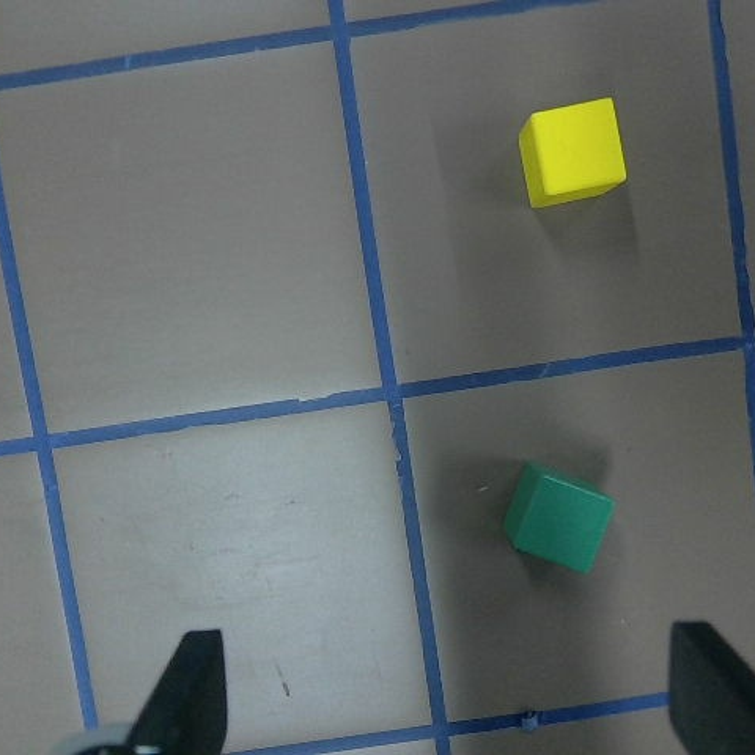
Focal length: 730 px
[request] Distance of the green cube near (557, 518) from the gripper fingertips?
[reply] I'd put it at 30.2 cm.
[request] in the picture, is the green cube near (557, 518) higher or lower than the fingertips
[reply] The green cube near (557, 518) is higher in the picture.
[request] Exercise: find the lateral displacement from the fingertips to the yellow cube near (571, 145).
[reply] Probably 9.8 cm right.
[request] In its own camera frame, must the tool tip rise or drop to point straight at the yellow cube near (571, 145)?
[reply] Go up to aim at the yellow cube near (571, 145).
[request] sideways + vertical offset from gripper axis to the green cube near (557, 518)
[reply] To center the green cube near (557, 518) on the tool axis, the gripper moves 9.3 cm right and 5.7 cm down.
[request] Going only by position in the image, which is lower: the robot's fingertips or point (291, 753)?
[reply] In the image, point (291, 753) appears lower than the robot's fingertips.
